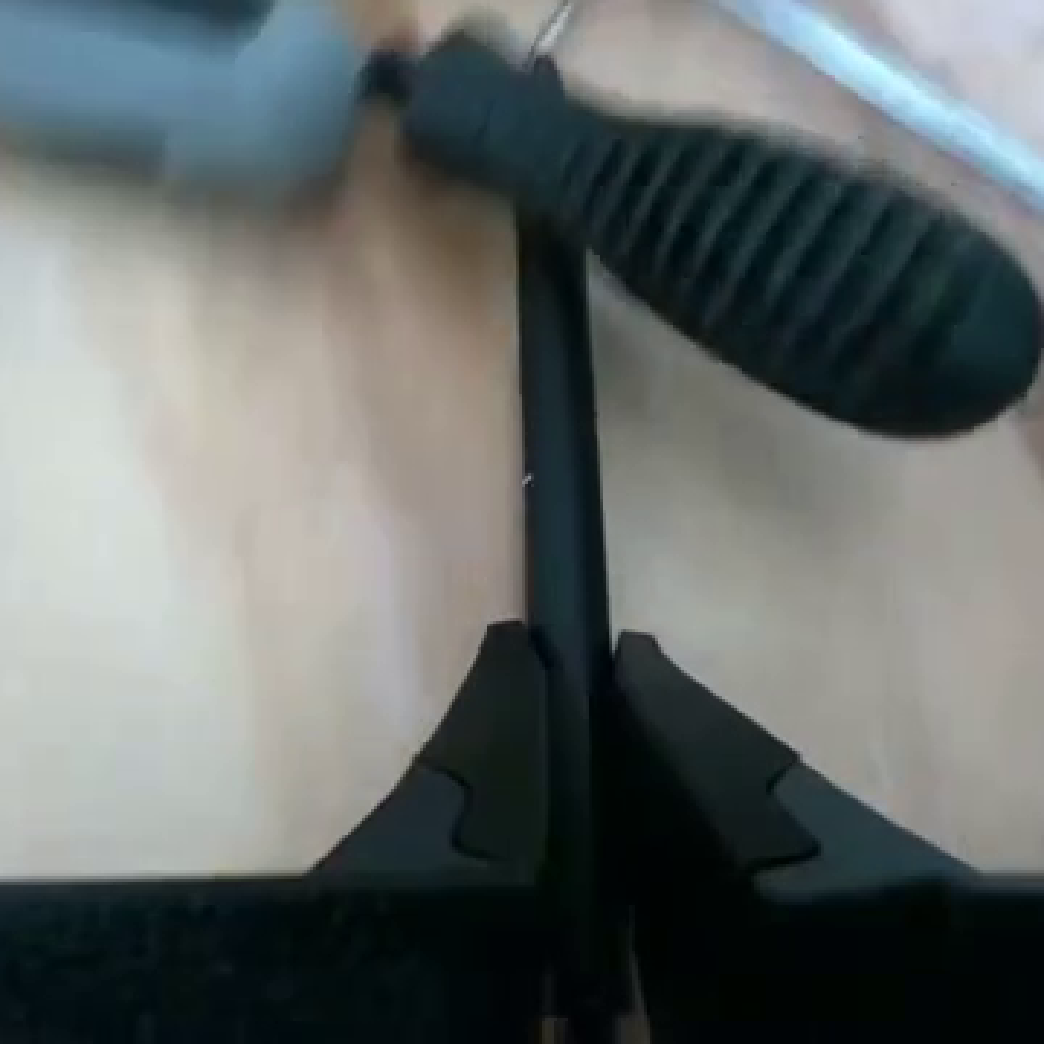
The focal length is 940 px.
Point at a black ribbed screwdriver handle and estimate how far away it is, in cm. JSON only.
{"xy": [778, 268], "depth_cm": 9.8}
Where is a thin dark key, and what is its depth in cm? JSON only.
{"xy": [564, 436], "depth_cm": 10.8}
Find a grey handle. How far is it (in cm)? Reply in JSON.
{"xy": [71, 82], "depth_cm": 11.1}
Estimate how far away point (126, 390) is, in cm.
10.6
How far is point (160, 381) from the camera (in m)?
0.11
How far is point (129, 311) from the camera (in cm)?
11.0
